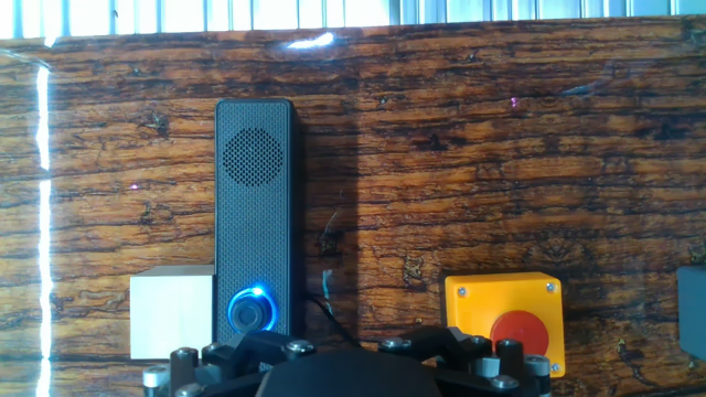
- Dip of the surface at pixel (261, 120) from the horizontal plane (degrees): 5 deg
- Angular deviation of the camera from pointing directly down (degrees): 1 deg
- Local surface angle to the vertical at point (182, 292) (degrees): 89 deg
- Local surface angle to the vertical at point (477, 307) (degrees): 86 deg
